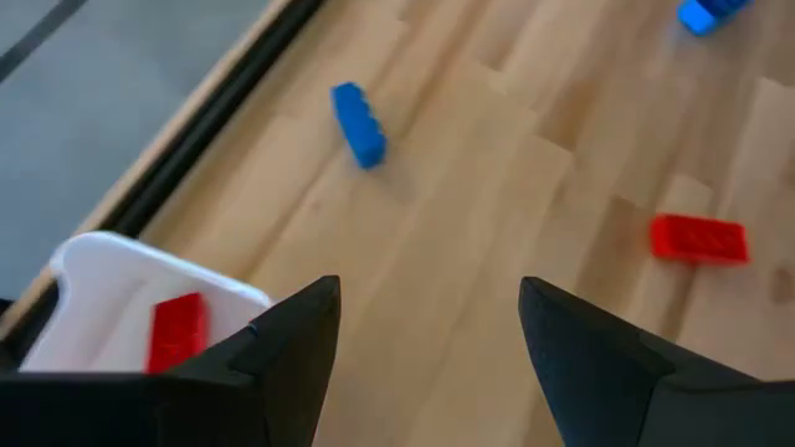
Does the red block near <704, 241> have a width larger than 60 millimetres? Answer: no
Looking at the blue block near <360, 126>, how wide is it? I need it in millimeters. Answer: About 27 millimetres, judging by the image.
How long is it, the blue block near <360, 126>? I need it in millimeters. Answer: About 70 millimetres.
